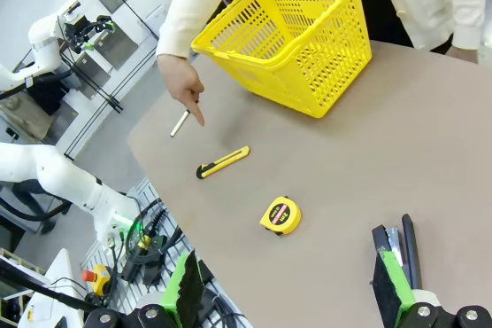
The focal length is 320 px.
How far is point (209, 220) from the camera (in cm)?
62.9
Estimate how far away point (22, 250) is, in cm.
374.2
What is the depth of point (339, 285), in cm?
42.7
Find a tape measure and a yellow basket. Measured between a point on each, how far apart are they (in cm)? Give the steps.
Tape measure: pixel (281, 217), depth ≈ 51.7 cm
Yellow basket: pixel (276, 39), depth ≈ 81.1 cm
Difference in the image plane ≈ 41.0 cm
Depth difference = 81.1 - 51.7 = 29.4 cm
Distance = √(difference in the image plane² + depth difference²) = √(41.0² + 29.4²) = 50.5 cm
